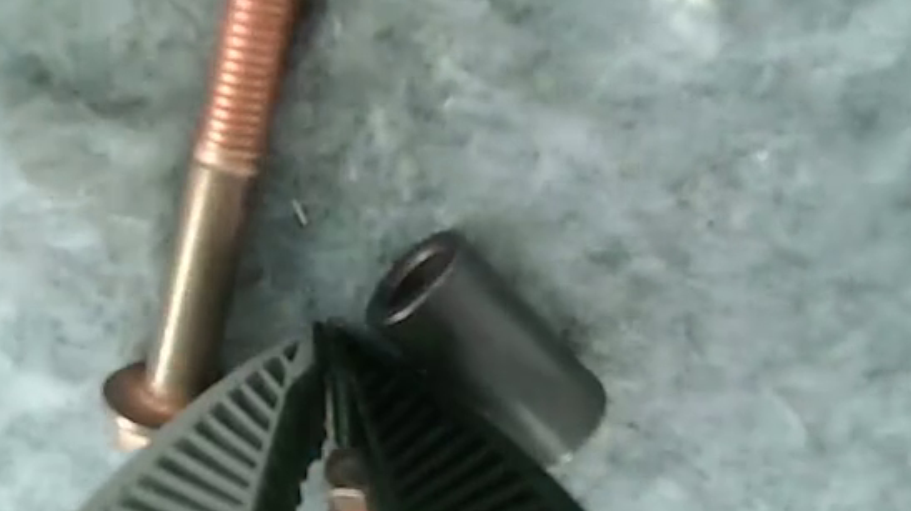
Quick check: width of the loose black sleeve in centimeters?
1.6 centimeters

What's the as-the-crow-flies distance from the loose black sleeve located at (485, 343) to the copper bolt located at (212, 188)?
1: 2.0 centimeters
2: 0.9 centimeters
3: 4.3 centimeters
3

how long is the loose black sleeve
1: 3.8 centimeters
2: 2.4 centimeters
1

